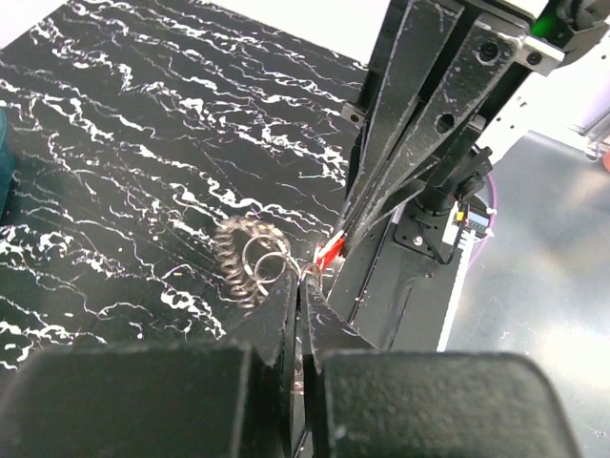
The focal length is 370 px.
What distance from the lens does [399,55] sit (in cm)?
16.4

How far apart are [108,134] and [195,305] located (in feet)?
1.071

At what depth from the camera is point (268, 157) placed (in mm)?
609

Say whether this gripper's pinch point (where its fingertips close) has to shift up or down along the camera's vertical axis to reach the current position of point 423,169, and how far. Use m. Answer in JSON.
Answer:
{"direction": "up", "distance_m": 0.052}

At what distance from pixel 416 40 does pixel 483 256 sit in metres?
0.485

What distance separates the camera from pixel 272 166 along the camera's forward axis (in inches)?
23.70

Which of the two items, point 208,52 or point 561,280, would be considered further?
point 208,52

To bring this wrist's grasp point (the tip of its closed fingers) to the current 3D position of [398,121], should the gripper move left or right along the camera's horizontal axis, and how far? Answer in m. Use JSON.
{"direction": "right", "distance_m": 0.046}

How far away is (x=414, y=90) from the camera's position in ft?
0.552

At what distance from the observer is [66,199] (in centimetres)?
53.6

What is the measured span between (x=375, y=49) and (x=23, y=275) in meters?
0.526

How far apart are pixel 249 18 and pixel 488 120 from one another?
71.0cm

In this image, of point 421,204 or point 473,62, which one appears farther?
point 421,204

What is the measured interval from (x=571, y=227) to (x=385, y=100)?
0.600m

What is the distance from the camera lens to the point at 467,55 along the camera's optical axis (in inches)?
6.08

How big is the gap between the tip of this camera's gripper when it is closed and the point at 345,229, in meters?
0.052

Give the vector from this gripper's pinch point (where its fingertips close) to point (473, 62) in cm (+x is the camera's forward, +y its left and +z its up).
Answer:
(0.6, -7.2, 9.1)

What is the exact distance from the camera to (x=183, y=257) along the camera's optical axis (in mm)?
518

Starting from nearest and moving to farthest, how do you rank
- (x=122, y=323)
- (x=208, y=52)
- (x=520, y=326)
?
(x=122, y=323)
(x=520, y=326)
(x=208, y=52)

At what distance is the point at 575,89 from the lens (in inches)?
26.10

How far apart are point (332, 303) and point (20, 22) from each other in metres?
0.881

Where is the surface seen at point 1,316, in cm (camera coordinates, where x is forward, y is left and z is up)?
(45.8, 38.0, -10.4)

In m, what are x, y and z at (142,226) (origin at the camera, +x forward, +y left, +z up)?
(0.531, 0.235, 0.008)

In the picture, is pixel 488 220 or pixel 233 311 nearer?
pixel 233 311

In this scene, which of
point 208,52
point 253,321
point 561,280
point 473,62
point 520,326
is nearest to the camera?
point 253,321

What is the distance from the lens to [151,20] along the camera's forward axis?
72.4 cm

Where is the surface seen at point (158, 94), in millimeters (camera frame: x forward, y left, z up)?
(643, 257, 239)
